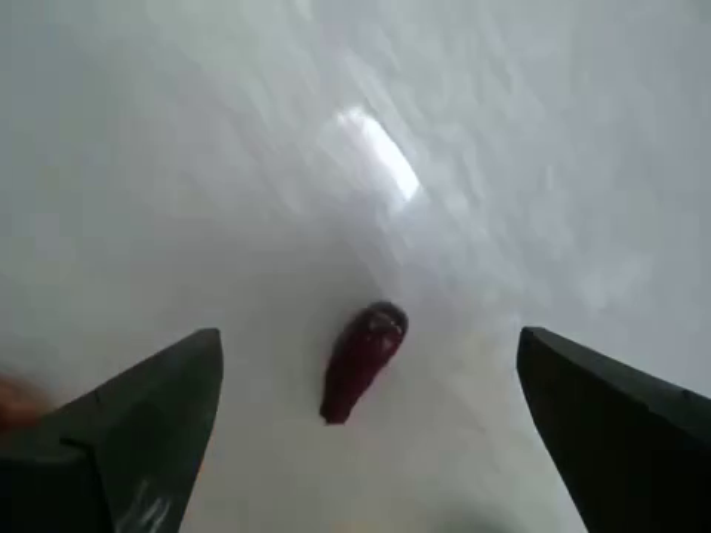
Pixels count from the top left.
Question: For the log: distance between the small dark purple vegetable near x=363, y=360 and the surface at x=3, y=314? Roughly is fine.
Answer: approximately 16 centimetres

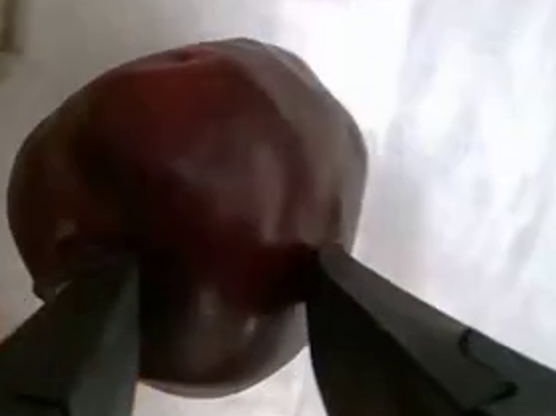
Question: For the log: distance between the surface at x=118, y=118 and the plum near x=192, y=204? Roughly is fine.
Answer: approximately 2 centimetres

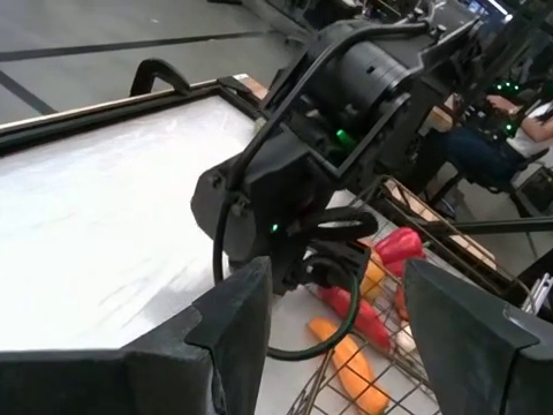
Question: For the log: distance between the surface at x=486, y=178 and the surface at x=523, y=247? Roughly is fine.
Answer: approximately 161 centimetres

